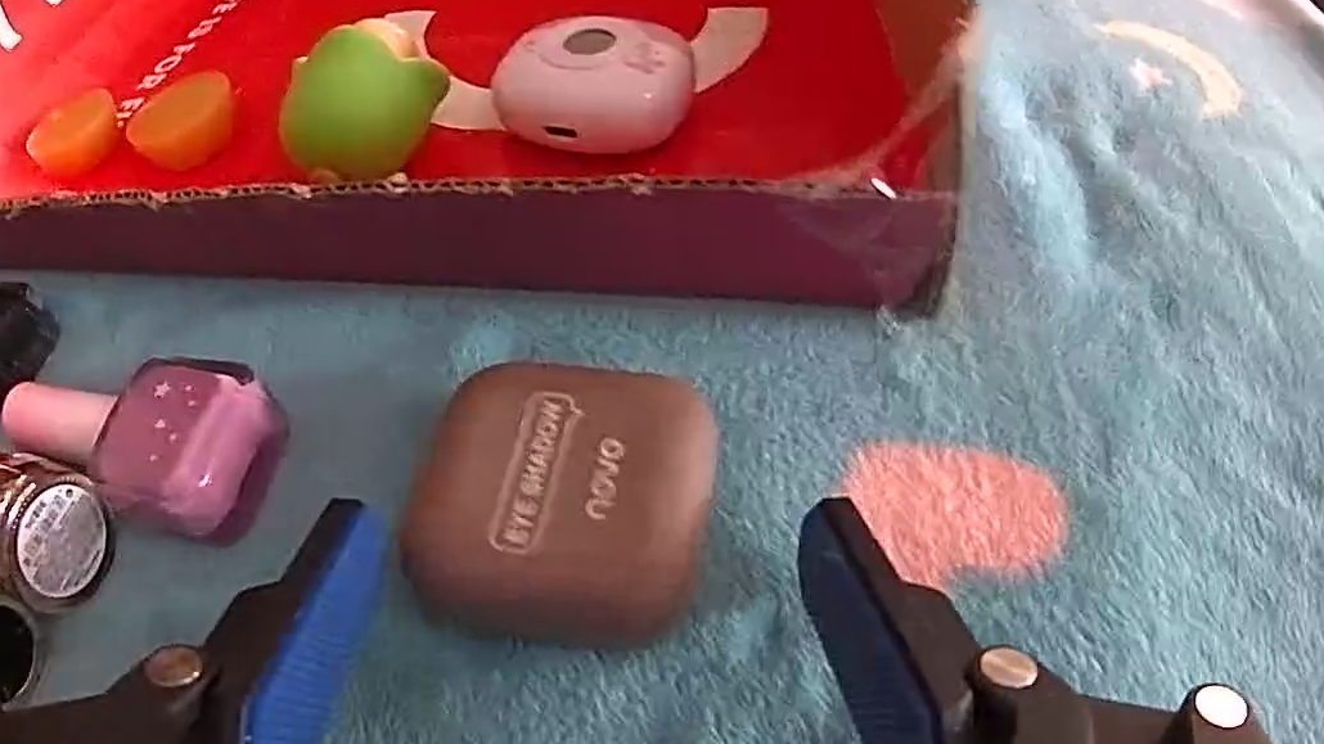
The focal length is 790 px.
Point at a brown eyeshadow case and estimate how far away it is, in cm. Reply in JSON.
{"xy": [559, 505], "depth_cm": 11.8}
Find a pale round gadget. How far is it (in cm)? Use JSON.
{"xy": [588, 81], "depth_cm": 18.4}
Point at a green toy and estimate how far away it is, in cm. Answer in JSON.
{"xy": [360, 99], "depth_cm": 18.5}
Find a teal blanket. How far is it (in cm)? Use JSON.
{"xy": [1238, 406], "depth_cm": 12.6}
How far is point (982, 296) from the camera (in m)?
0.157
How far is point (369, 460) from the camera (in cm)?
14.9
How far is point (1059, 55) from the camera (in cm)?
22.0
